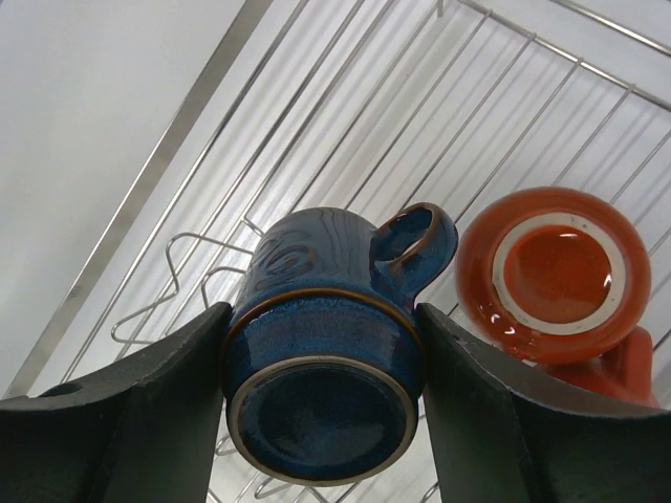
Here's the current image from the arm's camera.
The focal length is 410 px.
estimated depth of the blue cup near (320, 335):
4.0 inches
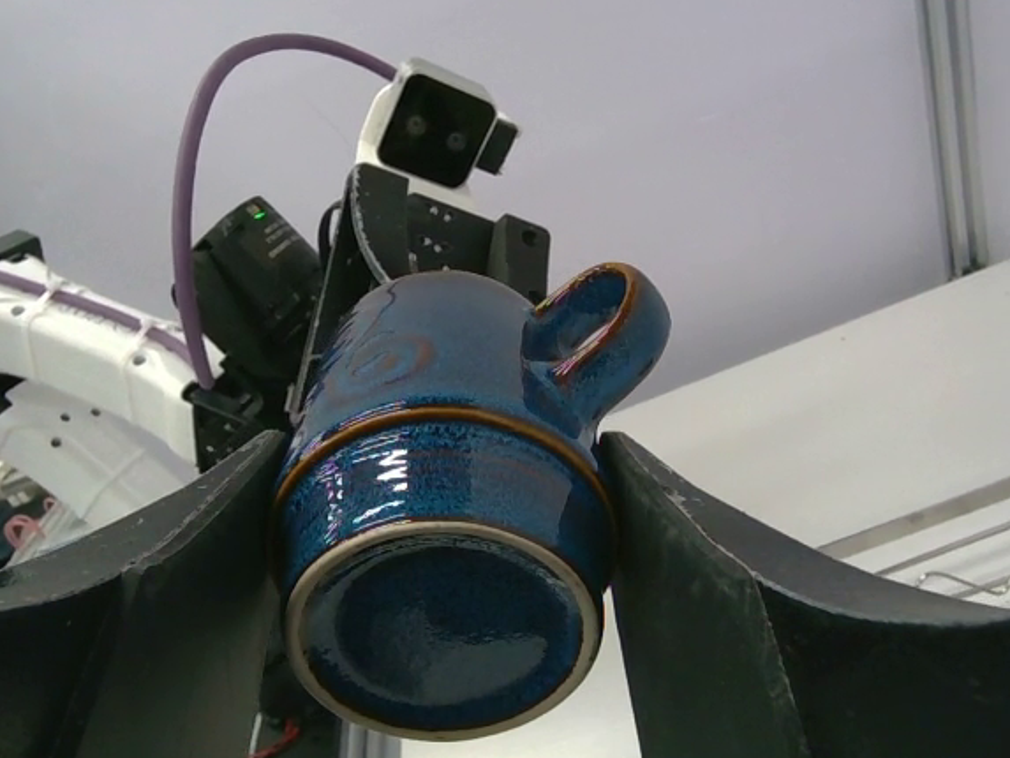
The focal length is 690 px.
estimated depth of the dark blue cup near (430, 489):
4.0 inches
